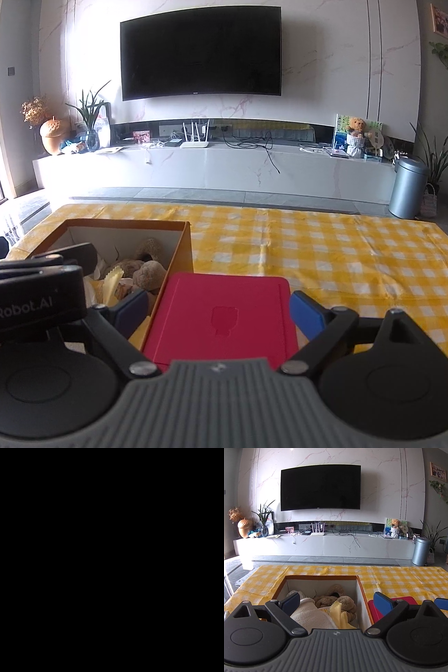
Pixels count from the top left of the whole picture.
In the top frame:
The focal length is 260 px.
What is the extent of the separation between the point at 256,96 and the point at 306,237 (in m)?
1.492

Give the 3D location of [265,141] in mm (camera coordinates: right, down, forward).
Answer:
(301, -607, 1808)

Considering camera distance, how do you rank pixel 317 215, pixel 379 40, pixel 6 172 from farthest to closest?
pixel 6 172 > pixel 379 40 > pixel 317 215

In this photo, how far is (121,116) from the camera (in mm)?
1867

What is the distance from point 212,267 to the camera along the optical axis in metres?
0.435

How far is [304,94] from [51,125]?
2.045m

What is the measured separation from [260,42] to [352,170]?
1056 millimetres

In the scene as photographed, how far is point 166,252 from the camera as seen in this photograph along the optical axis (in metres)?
0.362

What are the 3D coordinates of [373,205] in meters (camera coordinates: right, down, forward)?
(1.058, -0.137, 1.604)

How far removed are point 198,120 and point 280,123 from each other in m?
0.611

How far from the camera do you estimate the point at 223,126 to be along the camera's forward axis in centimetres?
183.3

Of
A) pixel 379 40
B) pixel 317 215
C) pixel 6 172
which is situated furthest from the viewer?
pixel 6 172

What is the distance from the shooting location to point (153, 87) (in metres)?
1.640

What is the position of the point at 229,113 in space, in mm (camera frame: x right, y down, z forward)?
(41, -809, 1765)

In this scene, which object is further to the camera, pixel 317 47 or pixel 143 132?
pixel 143 132

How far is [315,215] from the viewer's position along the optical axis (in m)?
0.598

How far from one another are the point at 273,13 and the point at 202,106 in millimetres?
874

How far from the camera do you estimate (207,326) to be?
0.626 ft

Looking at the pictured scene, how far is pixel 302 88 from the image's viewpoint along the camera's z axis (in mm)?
1583

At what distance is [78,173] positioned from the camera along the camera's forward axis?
1879 mm

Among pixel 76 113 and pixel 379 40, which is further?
pixel 76 113

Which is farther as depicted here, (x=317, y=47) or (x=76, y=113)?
(x=76, y=113)

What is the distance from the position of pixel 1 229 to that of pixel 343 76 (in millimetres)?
2711
